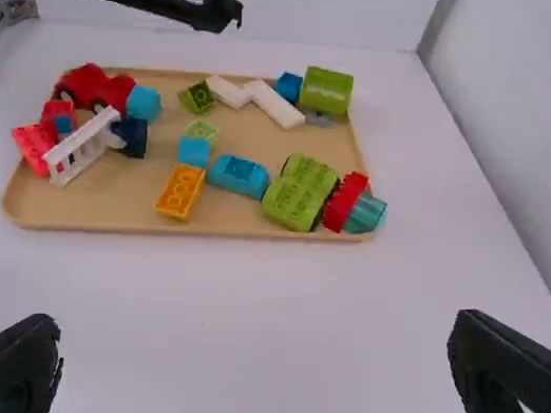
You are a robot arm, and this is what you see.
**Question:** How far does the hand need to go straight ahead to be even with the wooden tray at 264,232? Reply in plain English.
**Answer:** 0.279 m along the approach axis.

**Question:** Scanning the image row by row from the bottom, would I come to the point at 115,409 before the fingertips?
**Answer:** Yes.

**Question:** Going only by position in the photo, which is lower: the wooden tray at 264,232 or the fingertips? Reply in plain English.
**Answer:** The fingertips are lower in the photo.

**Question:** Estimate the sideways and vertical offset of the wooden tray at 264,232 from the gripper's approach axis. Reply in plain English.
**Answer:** The gripper should go 0.009 m to the right and 0.151 m down.

